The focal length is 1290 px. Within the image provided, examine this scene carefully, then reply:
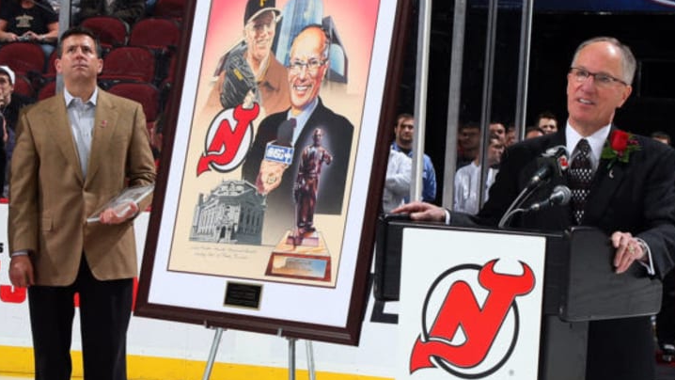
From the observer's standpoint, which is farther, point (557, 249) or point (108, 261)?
point (108, 261)

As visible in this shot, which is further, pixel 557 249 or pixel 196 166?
pixel 196 166

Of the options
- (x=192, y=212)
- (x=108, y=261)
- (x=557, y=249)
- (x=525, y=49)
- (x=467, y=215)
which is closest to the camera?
(x=557, y=249)

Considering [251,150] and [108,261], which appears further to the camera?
[108,261]

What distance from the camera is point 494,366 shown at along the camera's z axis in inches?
94.6

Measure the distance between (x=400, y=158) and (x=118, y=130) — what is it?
2110 millimetres

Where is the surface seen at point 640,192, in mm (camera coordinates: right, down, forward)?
(661, 5, 2826)

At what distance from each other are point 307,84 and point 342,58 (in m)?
0.12

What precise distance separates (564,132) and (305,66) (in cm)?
77

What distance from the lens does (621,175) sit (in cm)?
282

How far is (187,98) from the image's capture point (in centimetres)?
362

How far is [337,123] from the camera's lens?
3326 mm

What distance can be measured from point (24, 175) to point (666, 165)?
2240 millimetres

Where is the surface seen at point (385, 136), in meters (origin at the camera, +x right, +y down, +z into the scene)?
(0.12, -0.13, 3.23)

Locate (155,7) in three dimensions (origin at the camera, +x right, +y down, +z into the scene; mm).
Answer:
(-967, -967, 6836)

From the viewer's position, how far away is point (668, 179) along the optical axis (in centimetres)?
285

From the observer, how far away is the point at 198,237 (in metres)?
3.52

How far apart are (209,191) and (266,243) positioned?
0.26 meters

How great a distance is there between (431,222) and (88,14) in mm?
4448

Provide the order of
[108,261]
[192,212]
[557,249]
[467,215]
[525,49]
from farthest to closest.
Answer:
[525,49]
[108,261]
[192,212]
[467,215]
[557,249]

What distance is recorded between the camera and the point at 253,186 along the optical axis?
3.43m

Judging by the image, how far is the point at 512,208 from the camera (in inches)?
98.4

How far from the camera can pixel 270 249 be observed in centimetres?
337
